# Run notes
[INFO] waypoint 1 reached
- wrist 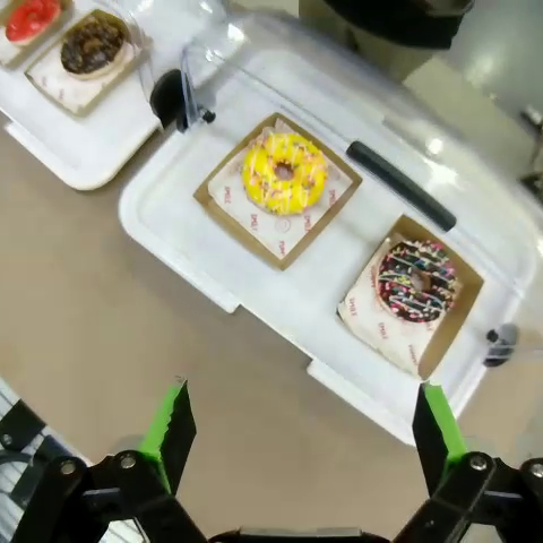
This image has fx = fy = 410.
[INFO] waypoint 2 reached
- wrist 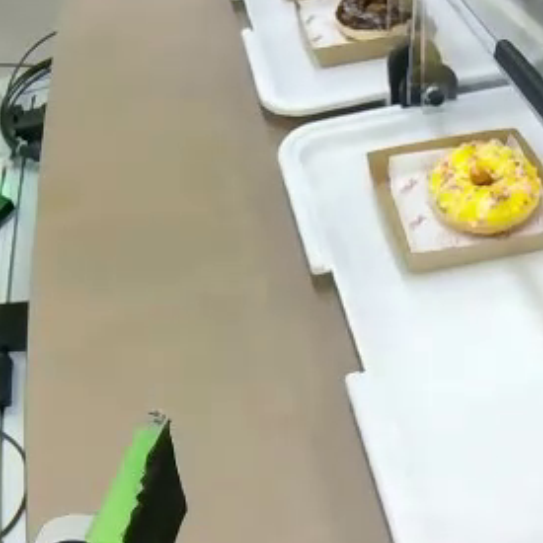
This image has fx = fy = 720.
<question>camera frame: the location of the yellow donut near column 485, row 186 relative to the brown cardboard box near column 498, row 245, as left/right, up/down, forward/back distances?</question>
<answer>left 0.007 metres, then up 0.048 metres, then forward 0.021 metres</answer>
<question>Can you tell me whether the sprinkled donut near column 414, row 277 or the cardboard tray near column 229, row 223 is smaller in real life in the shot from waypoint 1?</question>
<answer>the sprinkled donut</answer>
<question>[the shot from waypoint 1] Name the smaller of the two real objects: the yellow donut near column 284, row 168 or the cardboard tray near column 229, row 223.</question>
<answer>the yellow donut</answer>
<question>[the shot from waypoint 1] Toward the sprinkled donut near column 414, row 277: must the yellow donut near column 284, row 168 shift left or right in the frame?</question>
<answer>right</answer>
